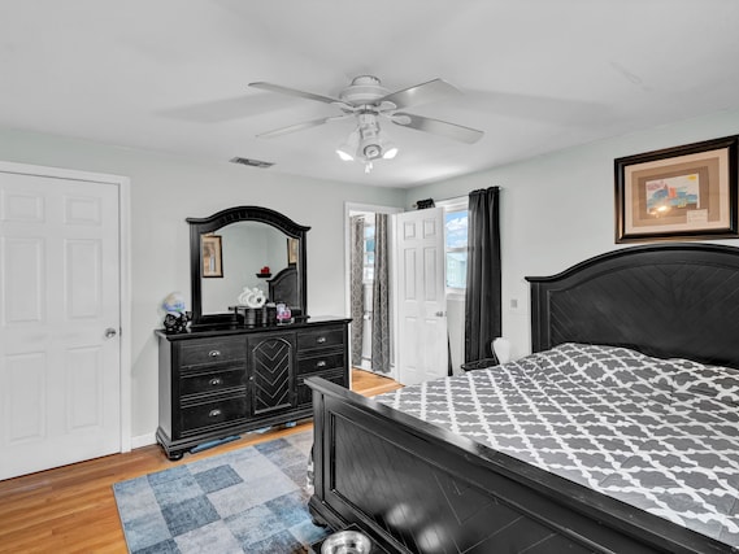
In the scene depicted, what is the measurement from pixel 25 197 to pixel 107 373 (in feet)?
4.52

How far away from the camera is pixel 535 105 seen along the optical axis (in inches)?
100

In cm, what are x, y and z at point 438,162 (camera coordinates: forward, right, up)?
(389, 63, 104)

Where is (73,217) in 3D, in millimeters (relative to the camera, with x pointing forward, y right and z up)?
(3225, -2171, 439)

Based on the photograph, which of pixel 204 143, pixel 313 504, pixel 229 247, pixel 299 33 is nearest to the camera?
pixel 299 33

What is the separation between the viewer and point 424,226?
4.59 meters

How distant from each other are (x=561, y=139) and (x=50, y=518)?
4.15m

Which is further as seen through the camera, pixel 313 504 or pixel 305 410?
pixel 305 410

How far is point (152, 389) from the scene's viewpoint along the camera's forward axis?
11.7 feet

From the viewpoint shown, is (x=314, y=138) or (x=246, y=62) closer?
(x=246, y=62)

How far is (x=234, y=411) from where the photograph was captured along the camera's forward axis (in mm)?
3473

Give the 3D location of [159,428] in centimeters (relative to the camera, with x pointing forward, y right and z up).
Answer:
(354, -170, -123)

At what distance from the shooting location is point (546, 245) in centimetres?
364

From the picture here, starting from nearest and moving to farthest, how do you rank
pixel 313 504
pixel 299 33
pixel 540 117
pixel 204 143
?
pixel 299 33
pixel 313 504
pixel 540 117
pixel 204 143

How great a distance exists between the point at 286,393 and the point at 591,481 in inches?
107

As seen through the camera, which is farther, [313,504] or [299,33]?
[313,504]

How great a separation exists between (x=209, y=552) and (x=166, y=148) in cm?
282

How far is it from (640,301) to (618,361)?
0.52 meters

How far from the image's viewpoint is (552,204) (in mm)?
3592

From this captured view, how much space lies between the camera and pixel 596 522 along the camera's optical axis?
1.03 m

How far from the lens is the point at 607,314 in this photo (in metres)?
3.14

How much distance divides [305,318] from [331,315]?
39 centimetres

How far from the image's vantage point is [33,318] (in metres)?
3.09
